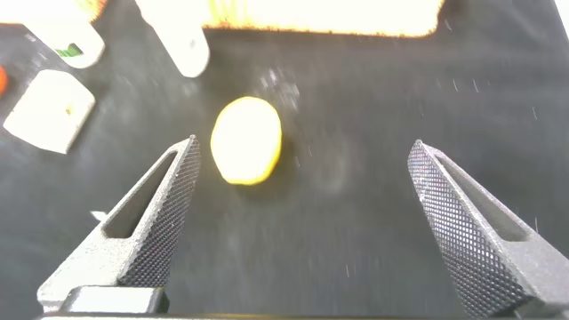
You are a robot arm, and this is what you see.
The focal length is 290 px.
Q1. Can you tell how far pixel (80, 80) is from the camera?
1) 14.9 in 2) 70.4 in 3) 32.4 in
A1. 1)

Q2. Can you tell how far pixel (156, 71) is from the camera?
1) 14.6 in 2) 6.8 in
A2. 1)

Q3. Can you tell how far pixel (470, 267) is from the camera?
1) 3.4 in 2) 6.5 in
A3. 1)

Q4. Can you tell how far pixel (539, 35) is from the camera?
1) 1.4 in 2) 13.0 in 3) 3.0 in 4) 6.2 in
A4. 2)

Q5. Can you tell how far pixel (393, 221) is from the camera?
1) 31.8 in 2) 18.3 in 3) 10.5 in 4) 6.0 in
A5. 3)

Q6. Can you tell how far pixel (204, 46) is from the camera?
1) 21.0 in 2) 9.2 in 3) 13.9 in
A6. 3)

